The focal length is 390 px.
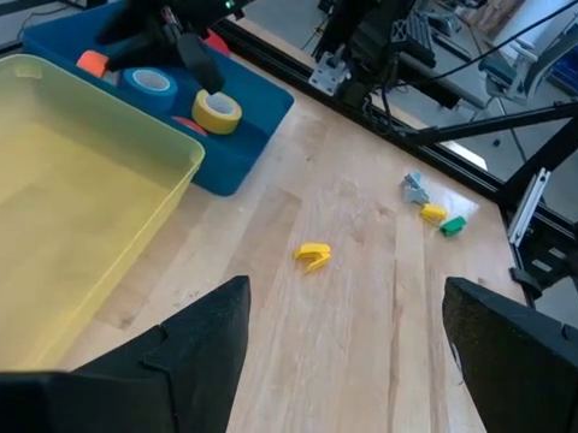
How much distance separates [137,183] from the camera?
15.87 inches

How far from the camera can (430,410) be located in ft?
1.200

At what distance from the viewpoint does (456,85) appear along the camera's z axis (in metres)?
0.947

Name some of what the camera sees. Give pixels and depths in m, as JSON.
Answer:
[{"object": "blue roll", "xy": [148, 82], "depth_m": 0.480}]

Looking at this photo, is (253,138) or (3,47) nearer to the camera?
(3,47)

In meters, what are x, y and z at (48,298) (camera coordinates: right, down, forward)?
(-0.177, 0.061, 0.294)

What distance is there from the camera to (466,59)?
116.2cm

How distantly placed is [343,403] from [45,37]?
464 mm

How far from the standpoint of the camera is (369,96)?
718 mm

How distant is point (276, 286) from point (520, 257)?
48.3 cm

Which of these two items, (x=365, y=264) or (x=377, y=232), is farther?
(x=377, y=232)

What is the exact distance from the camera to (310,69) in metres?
0.749

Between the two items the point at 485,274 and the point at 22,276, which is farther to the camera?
the point at 485,274

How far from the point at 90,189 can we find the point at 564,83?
4.588m

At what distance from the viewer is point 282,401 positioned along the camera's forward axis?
12.41 inches

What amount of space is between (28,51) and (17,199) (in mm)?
152

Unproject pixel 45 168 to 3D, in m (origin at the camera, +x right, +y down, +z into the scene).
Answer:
(-0.224, -0.044, 0.368)

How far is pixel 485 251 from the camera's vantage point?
1.990ft
